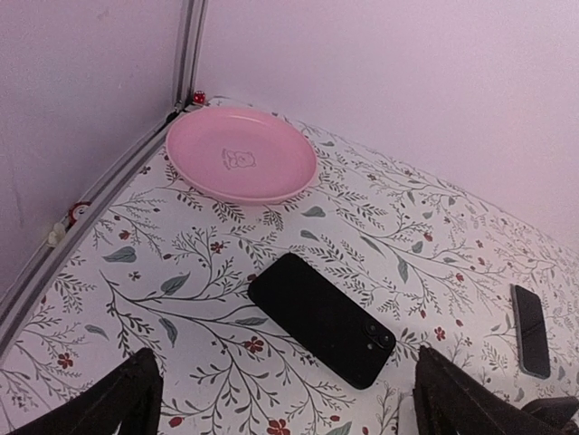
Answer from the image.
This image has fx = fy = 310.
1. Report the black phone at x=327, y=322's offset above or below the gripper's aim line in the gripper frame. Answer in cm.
down 12.2
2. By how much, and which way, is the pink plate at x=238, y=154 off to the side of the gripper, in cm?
left 6.6
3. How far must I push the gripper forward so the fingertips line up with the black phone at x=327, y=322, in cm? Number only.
14.1
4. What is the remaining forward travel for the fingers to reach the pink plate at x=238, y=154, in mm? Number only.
339
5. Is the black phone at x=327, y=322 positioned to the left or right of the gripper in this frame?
right
